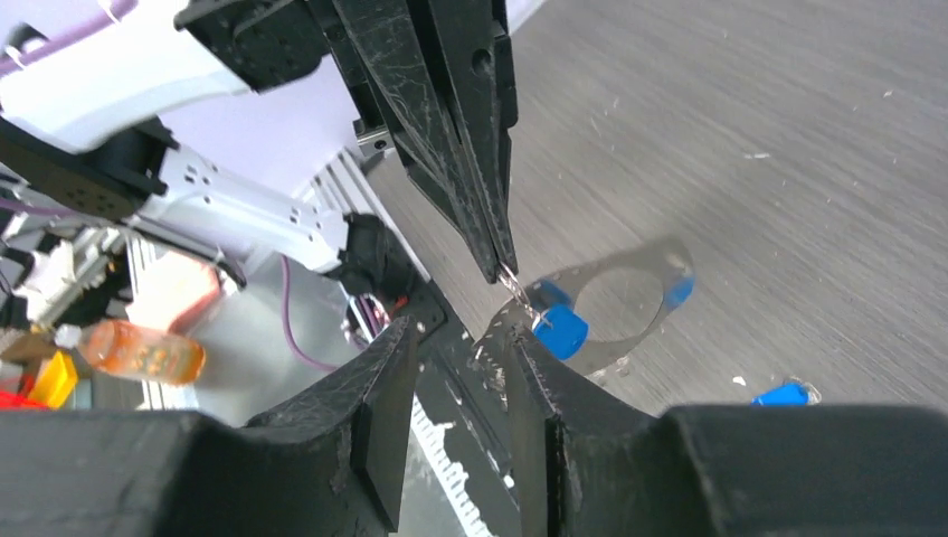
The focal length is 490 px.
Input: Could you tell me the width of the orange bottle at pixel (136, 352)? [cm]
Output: 8.1
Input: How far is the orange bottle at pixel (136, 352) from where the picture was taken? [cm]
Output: 74.3
